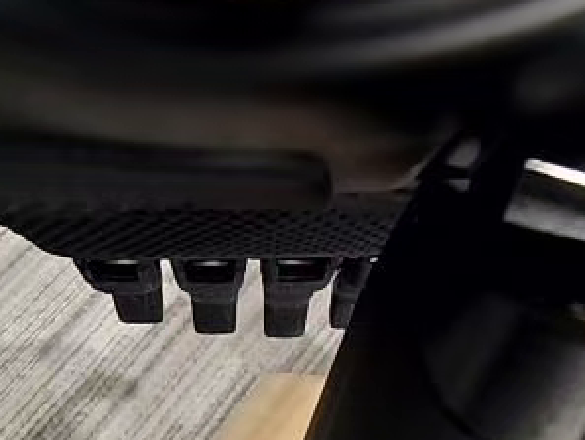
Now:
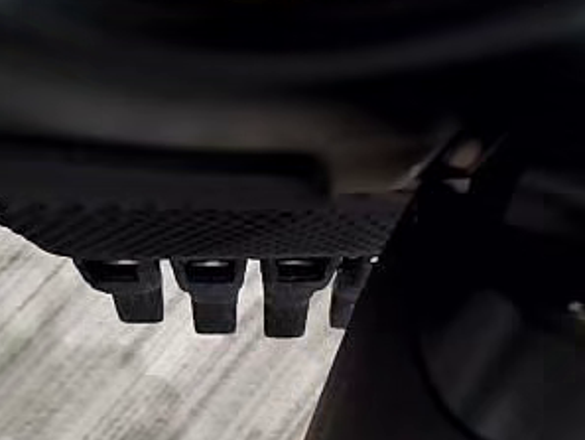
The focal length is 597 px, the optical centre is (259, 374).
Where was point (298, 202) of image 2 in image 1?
on the gripper
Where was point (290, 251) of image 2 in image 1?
on the gripper
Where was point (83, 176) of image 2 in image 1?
on the gripper
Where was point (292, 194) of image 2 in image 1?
on the gripper
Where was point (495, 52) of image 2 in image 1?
on the gripper
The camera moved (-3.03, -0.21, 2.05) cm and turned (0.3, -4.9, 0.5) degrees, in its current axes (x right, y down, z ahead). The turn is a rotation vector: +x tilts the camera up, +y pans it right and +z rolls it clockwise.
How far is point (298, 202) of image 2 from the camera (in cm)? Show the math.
Match in image 1: it moves with the camera, so can't triangulate
Estimated depth ≈ 7.2 cm
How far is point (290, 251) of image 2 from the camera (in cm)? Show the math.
Match in image 1: it moves with the camera, so can't triangulate
Estimated depth ≈ 9.9 cm
